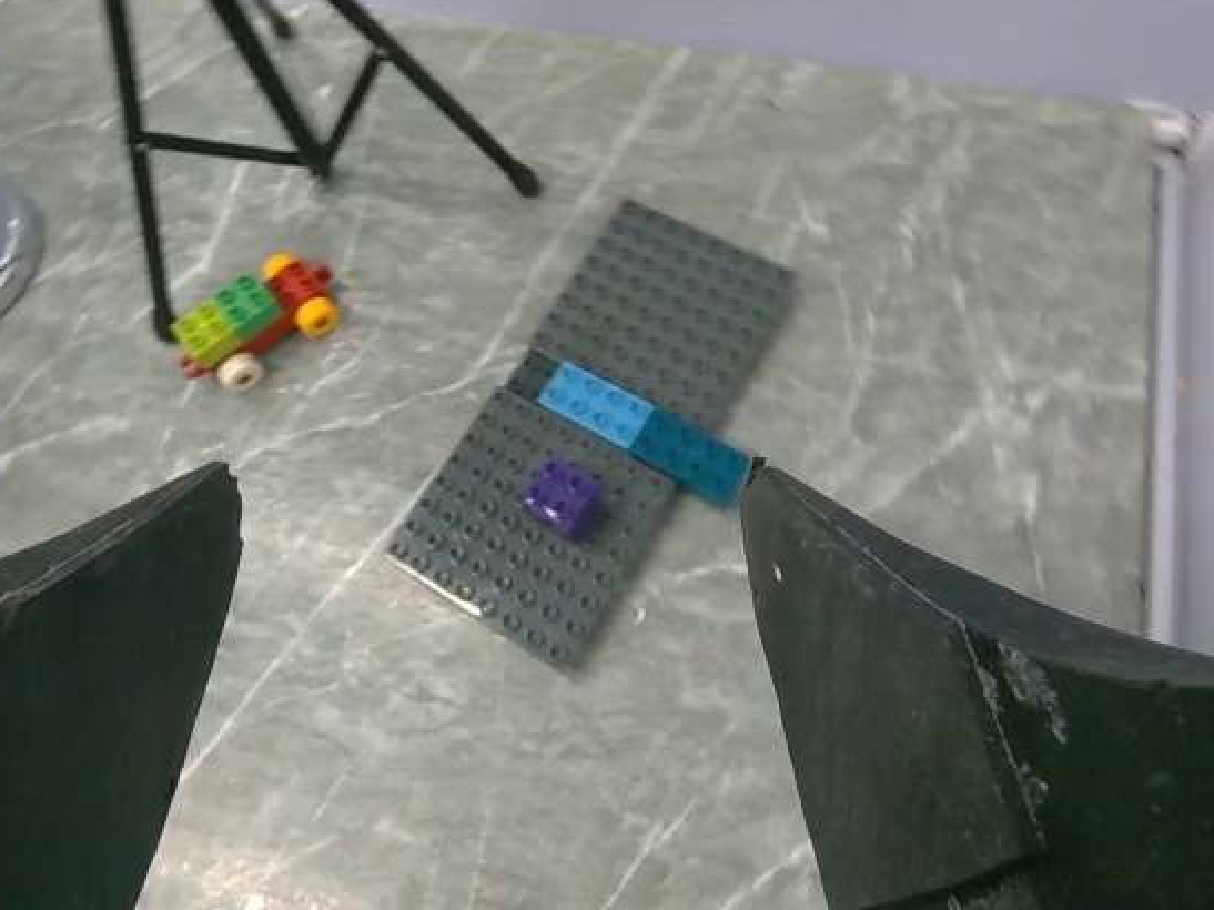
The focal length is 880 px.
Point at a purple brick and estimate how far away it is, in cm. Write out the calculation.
Pixel: (564, 493)
Endpoints: (533, 477), (595, 517)
Size in pixels = √((595 - 533)² + (517 - 477)²) = 74 px
Physical size ≈ 4.1 cm
Distance = focal length × physical size / size in pixels = 880 × 4.1 / 74 = 48.8 cm
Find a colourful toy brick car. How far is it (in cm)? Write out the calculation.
Pixel: (225, 334)
Endpoints: (184, 374), (331, 272)
Size in pixels = √((331 - 184)² + (374 - 272)²) = 179 px
Physical size ≈ 12.2 cm
Distance = focal length × physical size / size in pixels = 880 × 12.2 / 179 = 60.0 cm
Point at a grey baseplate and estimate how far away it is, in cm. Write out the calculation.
Pixel: (540, 589)
Endpoints: (442, 470), (624, 580)
Size in pixels = √((624 - 442)² + (580 - 470)²) = 213 px
Physical size ≈ 12.9 cm
Distance = focal length × physical size / size in pixels = 880 × 12.9 / 213 = 53.3 cm
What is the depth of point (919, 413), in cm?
53.1
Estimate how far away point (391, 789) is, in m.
0.48
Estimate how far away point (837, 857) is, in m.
0.10
